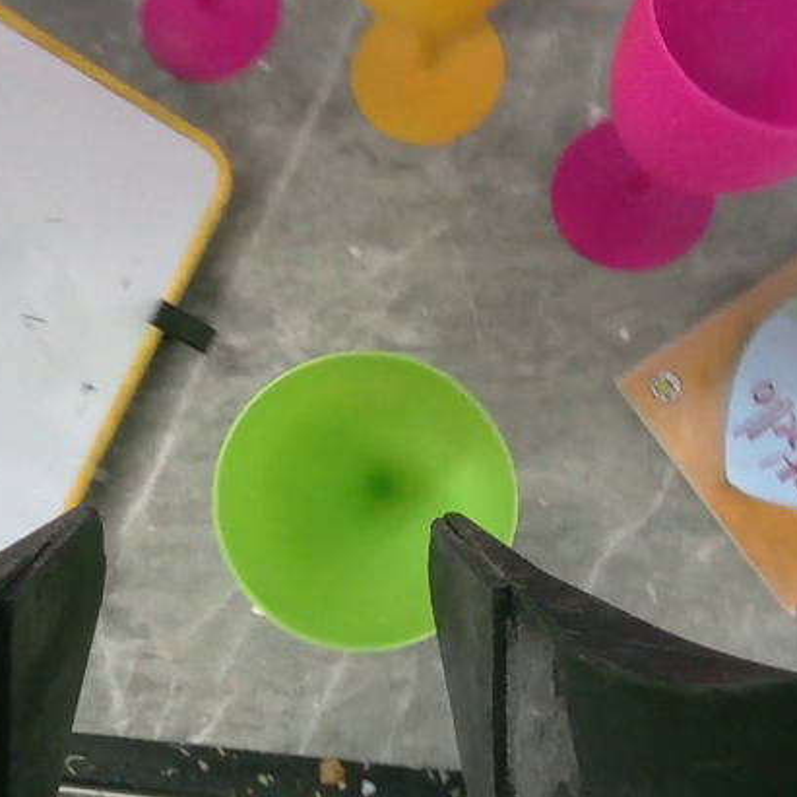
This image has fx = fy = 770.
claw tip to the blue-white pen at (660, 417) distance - can't see any blue-white pen
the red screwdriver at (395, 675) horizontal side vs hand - not in view
